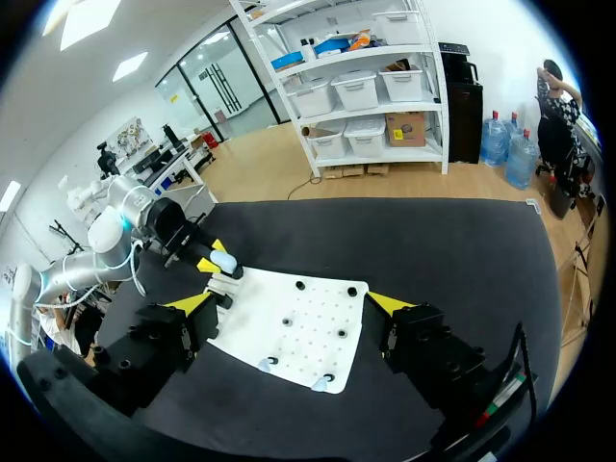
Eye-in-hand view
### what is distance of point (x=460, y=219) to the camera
26.6cm or so.

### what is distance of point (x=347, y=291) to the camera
25.9cm or so.

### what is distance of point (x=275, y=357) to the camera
23.6cm or so.

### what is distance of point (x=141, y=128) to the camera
304.5cm or so.

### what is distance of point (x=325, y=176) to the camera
177.4cm or so.

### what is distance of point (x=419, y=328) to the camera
5.8cm or so.

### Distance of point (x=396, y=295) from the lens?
Somewhere near 24.3cm.

